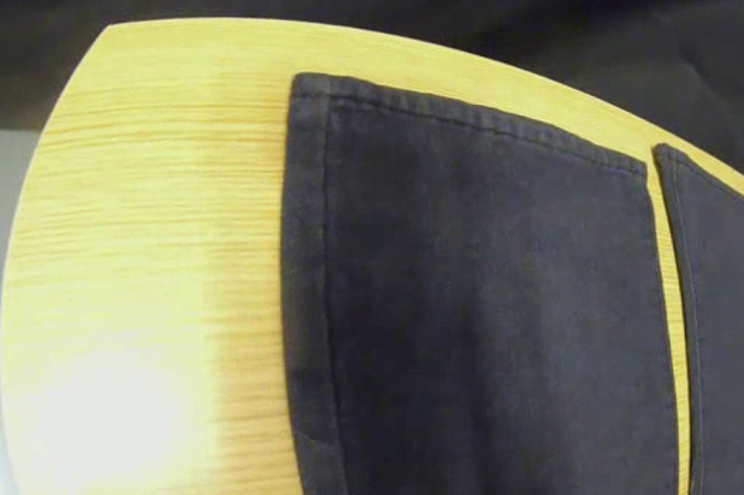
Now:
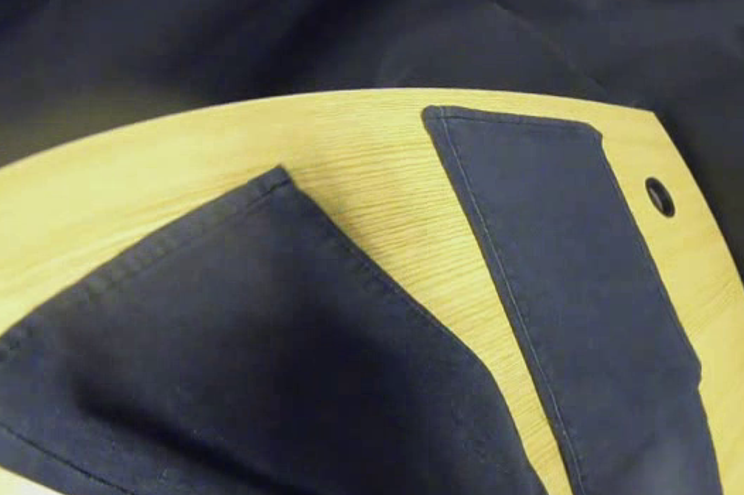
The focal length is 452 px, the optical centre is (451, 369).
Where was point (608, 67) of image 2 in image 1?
out of view
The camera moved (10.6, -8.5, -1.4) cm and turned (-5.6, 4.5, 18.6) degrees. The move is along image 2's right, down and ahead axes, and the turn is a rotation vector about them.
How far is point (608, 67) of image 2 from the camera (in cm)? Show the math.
Same point in image 1: out of view, so can't triangulate
Depth by eye ≈ 54.4 cm
